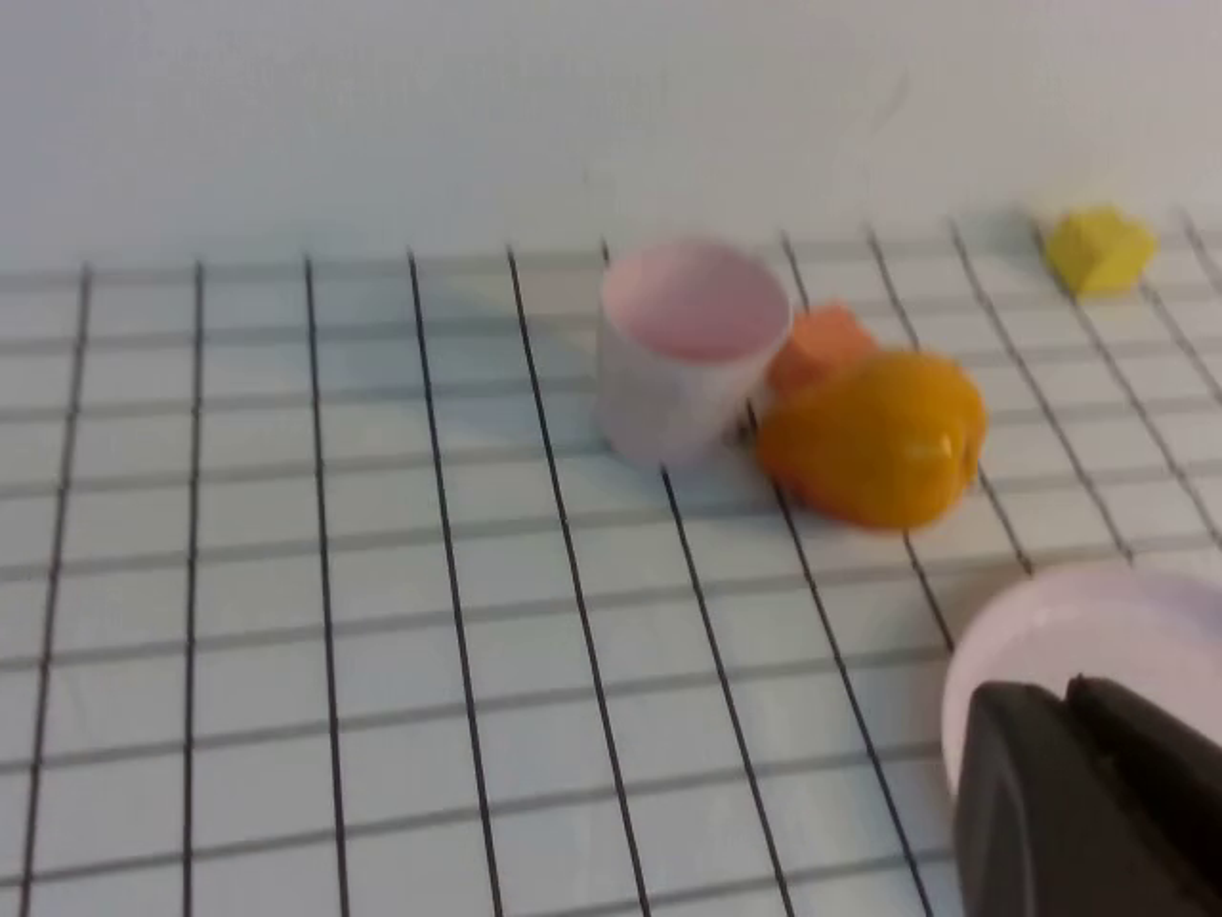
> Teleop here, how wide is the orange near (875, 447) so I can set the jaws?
0.084 m.
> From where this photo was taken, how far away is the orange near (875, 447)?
0.437 m.
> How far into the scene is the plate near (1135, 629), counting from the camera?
0.461 m.
